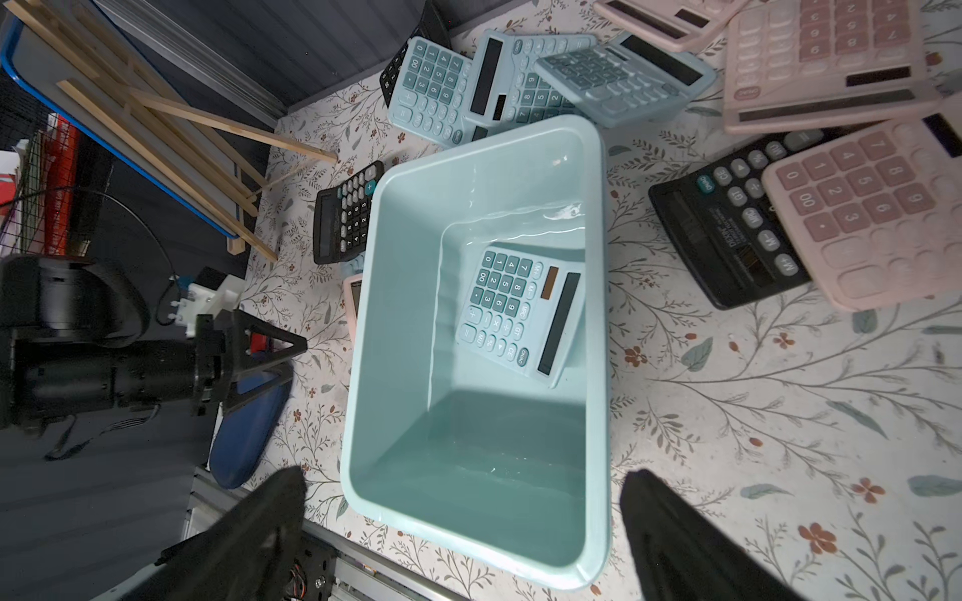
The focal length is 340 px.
For the arm to point straight at the blue calculator at (623, 80), its up/down shift in the gripper's own frame is 11.7cm up.
Relative to the gripper, the black calculator at (713, 207) is on the right.
To be in line with the blue calculator at (623, 80), the fingertips should slide 15.5cm right.
Distance from the fingertips to the pink calculator at (826, 61): 43.2cm.
